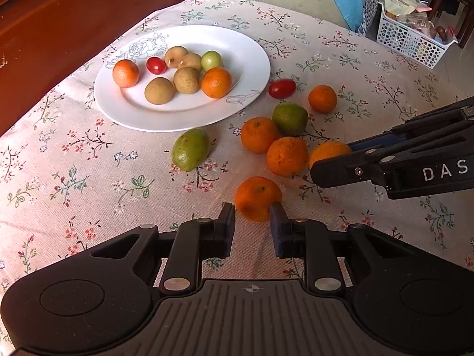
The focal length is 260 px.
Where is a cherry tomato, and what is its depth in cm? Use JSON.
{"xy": [284, 88], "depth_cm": 26.1}
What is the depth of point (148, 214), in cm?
17.8
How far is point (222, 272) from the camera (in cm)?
15.7
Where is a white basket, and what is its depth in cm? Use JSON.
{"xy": [393, 33], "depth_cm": 103.3}
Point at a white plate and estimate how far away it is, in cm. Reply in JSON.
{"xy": [245, 60], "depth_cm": 29.4}
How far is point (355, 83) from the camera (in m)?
0.295
